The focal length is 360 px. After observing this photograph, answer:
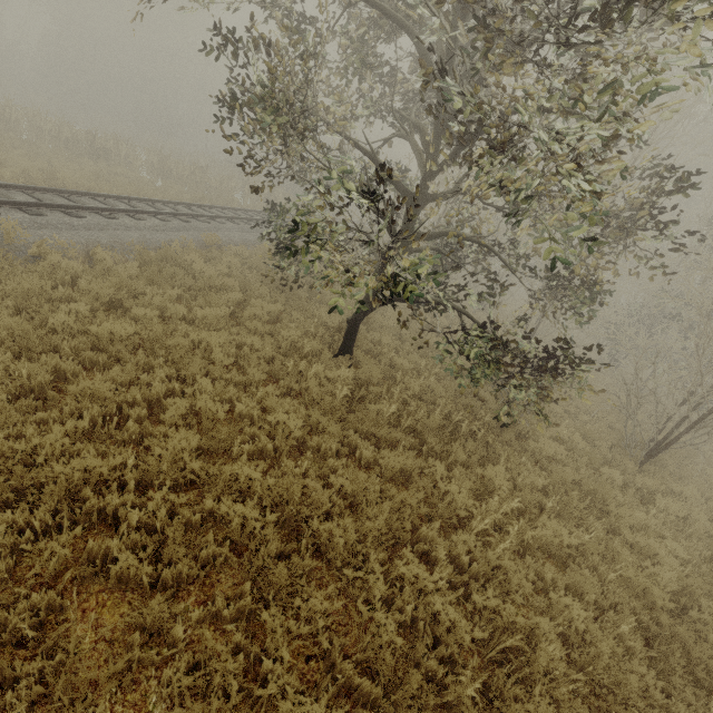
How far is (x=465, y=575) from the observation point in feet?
14.9

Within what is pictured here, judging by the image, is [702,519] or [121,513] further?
[702,519]

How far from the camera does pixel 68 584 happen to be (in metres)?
3.45

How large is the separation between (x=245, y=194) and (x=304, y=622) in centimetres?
2789

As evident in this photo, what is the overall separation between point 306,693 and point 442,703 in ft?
4.94

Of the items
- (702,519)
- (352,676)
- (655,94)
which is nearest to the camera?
(655,94)

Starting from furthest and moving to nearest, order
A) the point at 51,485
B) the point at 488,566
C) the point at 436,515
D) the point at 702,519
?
the point at 702,519
the point at 436,515
the point at 488,566
the point at 51,485

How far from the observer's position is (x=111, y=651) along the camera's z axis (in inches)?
124

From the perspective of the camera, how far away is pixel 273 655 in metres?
3.37

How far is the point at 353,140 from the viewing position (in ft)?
24.2

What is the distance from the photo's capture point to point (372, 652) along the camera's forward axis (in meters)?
3.52

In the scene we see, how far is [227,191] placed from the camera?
77.5 feet

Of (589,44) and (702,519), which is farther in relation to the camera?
(702,519)

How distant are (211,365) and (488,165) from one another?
5559mm

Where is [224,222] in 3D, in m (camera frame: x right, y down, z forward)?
(-5.92, -6.02, 15.98)

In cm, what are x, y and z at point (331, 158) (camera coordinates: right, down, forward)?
(-31, -243, 438)

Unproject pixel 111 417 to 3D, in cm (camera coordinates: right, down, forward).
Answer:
(-368, 91, 537)

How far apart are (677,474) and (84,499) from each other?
44.8ft

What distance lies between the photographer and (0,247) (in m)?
7.74

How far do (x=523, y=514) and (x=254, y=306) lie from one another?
7863 millimetres

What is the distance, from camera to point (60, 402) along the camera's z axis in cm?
528

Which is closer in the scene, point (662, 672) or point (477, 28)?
point (477, 28)

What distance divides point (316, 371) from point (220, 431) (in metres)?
2.82
